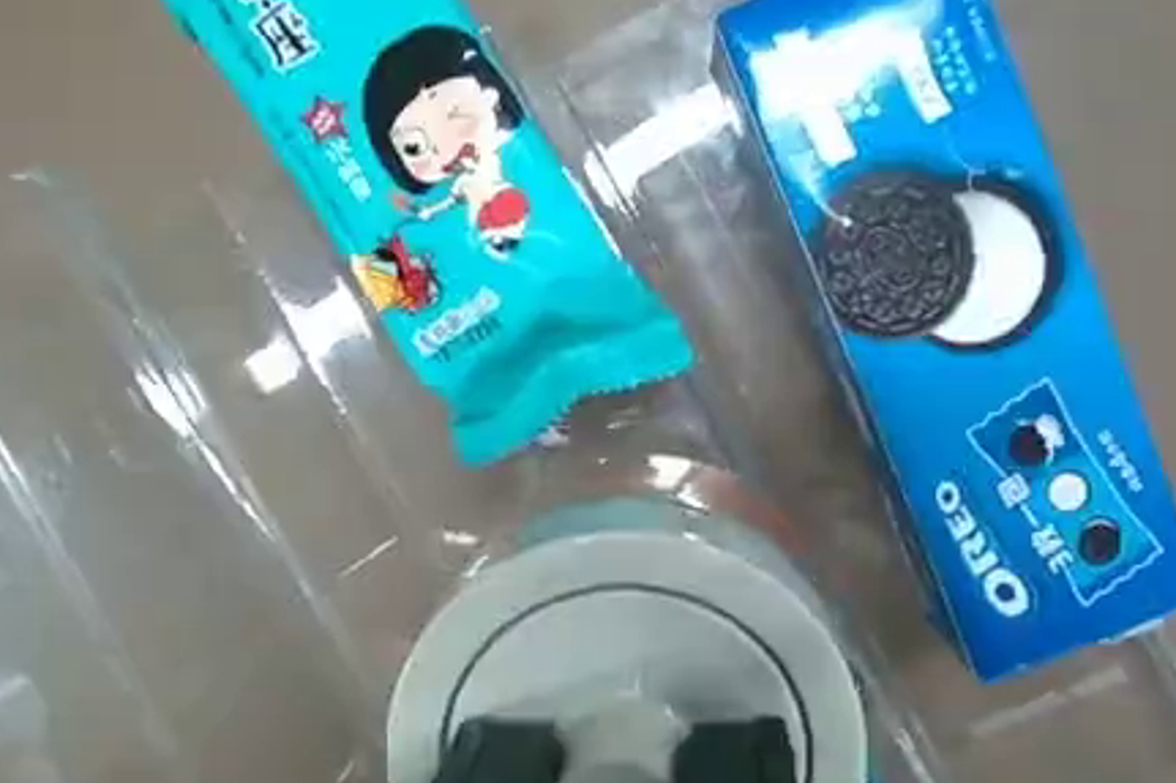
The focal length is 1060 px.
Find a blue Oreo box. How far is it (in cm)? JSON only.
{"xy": [874, 72], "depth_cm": 24.1}
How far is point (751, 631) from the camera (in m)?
0.16
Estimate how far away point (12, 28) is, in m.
0.32
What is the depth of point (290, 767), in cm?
34.8
